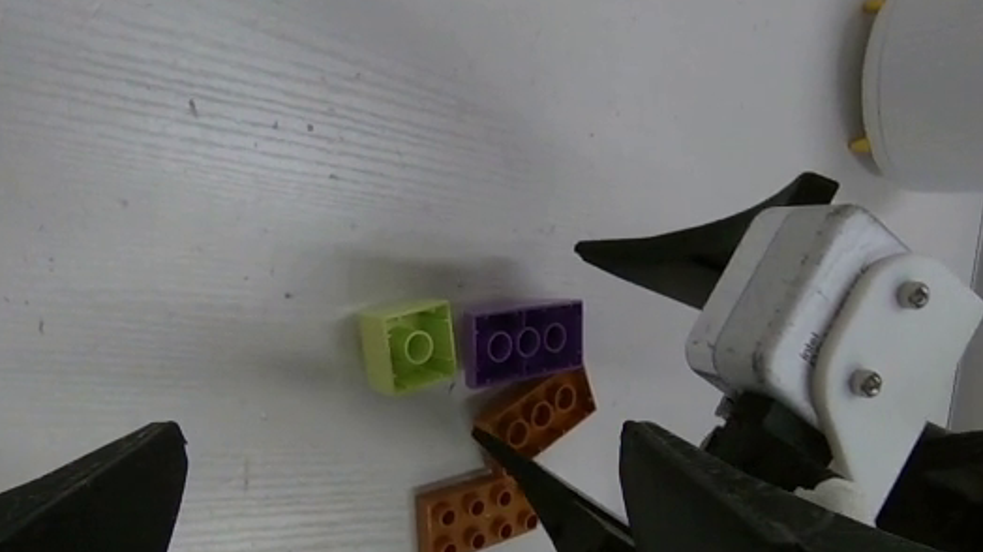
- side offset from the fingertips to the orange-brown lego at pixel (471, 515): Right: 2.7 cm
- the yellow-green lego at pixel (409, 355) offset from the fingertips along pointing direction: 9.9 cm
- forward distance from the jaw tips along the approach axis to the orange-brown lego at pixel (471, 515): 6.9 cm
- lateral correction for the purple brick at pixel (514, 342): Right
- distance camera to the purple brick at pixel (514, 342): 31.5 cm
